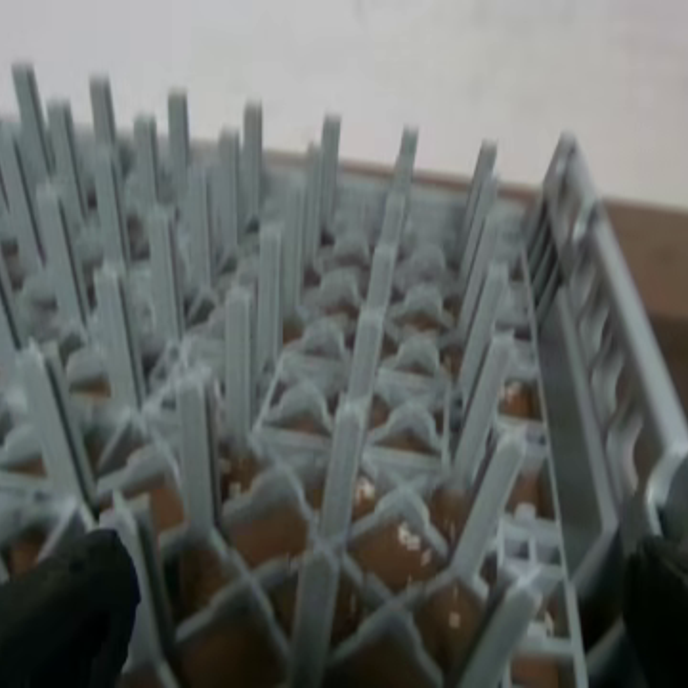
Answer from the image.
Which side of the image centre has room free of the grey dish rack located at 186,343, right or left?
Right.
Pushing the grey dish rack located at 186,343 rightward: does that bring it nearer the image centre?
Yes.
